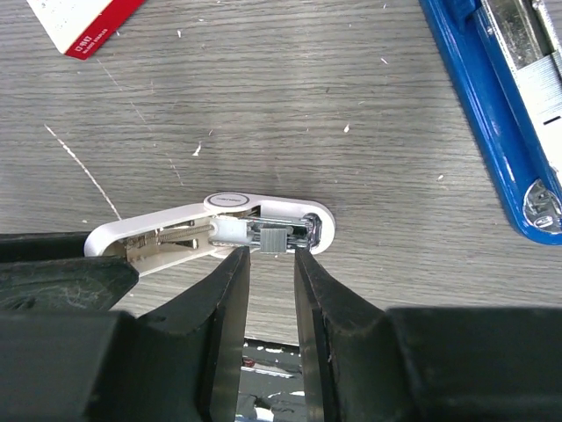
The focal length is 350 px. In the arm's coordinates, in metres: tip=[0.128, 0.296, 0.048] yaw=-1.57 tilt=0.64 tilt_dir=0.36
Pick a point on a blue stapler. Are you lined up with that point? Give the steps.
Blue stapler: pixel (498, 46)
Spot straight below the gripper: (280, 243)
Gap right in the image ≈ 0.079 m
Gap up in the image ≈ 0.082 m
Image right, in the arm's axes = (cos(yaw), sin(yaw)) = (cos(-1.57), sin(-1.57)) = (0.001, -1.000)
Image up, in the arm's axes = (-sin(yaw), cos(yaw)) = (1.000, 0.001)
Move = gap right * image right + gap up * image up = 0.079 * (0.001, -1.000) + 0.082 * (1.000, 0.001) = (0.082, -0.079) m
Target = tip + move = (0.128, 0.296) + (0.082, -0.079) = (0.210, 0.217) m
Length of the move = sqrt(0.082^2 + (-0.079)^2) = 0.114 m
Lined up (within 0.02 m)? 0.114 >= 0.02, so no
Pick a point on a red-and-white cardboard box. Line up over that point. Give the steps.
Red-and-white cardboard box: pixel (79, 25)
Spot straight below the gripper: (280, 243)
Gap right in the image ≈ -0.099 m
Gap up in the image ≈ 0.100 m
Image right, in the arm's axes = (cos(yaw), sin(yaw)) = (cos(-1.57), sin(-1.57)) = (0.001, -1.000)
Image up, in the arm's axes = (-sin(yaw), cos(yaw)) = (1.000, 0.001)
Move = gap right * image right + gap up * image up = -0.099 * (0.001, -1.000) + 0.100 * (1.000, 0.001) = (0.100, 0.099) m
Target = tip + move = (0.128, 0.296) + (0.100, 0.099) = (0.228, 0.395) m
Length of the move = sqrt(0.100^2 + 0.099^2) = 0.141 m
Lined up before the move (within 0.02 m)? 0.141 >= 0.02, so no
